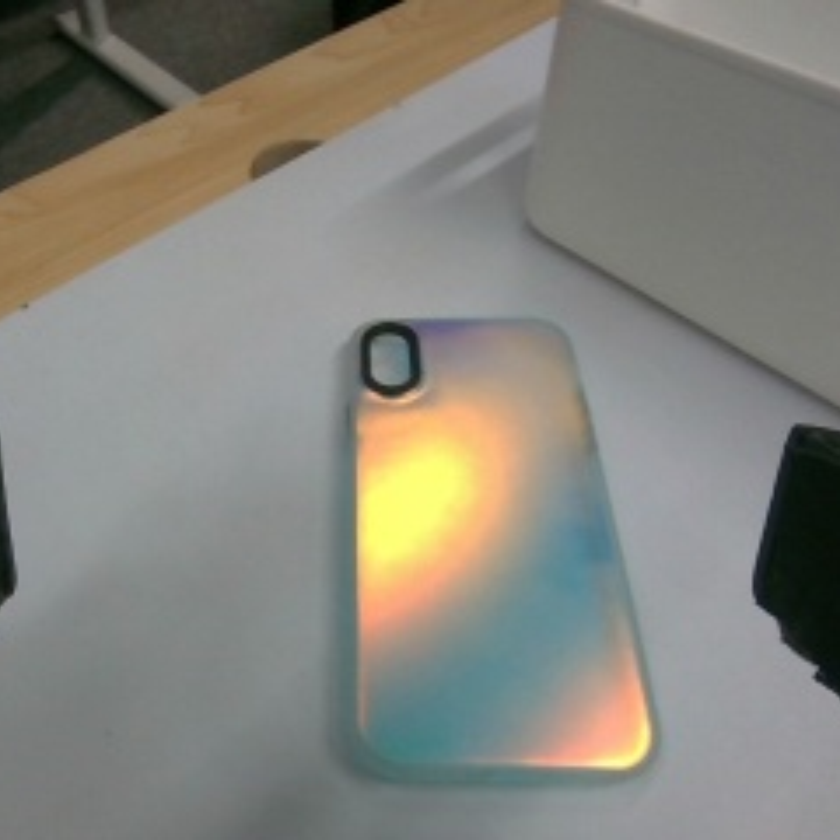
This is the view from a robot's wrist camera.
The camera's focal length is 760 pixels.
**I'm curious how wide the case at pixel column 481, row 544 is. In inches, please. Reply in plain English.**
The real width of the case at pixel column 481, row 544 is roughly 2.9 inches.

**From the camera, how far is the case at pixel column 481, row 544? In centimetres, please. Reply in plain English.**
The distance from the camera to the case at pixel column 481, row 544 is 21.7 centimetres.

